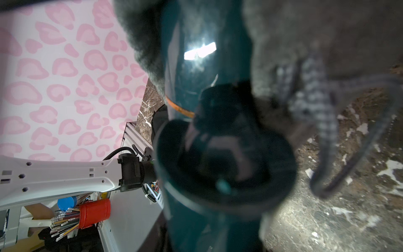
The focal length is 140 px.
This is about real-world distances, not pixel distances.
The distance separating pixel (356,208) and pixel (113,39) is roughly 75.6cm.
The distance from the camera to pixel (73,210) comes out to 58.9cm.
Of the two, pixel (113,39) and pixel (340,210), the farther is pixel (113,39).
The distance from the camera to pixel (113,144) comes out to 65.7cm.
